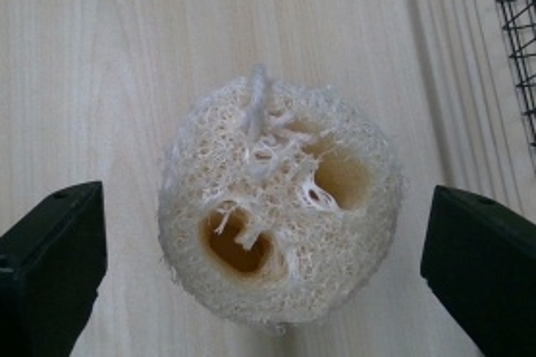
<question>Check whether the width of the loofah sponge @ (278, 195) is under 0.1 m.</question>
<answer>yes</answer>
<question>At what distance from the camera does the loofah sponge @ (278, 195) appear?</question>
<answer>9.9 cm</answer>
